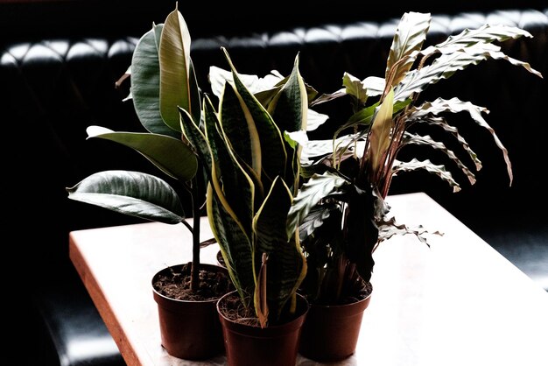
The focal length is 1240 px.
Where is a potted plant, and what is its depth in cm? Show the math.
Location: (157, 194)
Opposite edges: (149, 31), (188, 357)
Size in the image = √((188 - 149)² + (357 - 31)²) = 328 px
Actual size ≈ 48.1 cm
Depth = focal length · actual size / size in the image = 1240 · 48.1 / 328 = 181.8 cm
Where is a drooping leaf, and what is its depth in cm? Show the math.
Location: (450, 68)
Opposite edges: (396, 87), (529, 65)
Size in the image = √((529 - 396)² + (87 - 65)²) = 135 px
Actual size ≈ 18.7 cm
Depth = focal length · actual size / size in the image = 1240 · 18.7 / 135 = 171.8 cm
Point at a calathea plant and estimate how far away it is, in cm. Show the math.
Location: (376, 146)
Opposite edges: (303, 285), (484, 25)
Size in the image = √((484 - 303)² + (285 - 25)²) = 317 px
Actual size ≈ 45.0 cm
Depth = focal length · actual size / size in the image = 1240 · 45.0 / 317 = 176.0 cm
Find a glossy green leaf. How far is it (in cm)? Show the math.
Location: (174, 69)
Opposite edges: (173, 129), (175, 9)
Size in the image = √((175 - 173)² + (129 - 9)²) = 120 px
Actual size ≈ 17.1 cm
Depth = focal length · actual size / size in the image = 1240 · 17.1 / 120 = 176.7 cm
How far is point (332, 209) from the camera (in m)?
1.742
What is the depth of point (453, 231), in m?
2.415
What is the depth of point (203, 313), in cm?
180.9
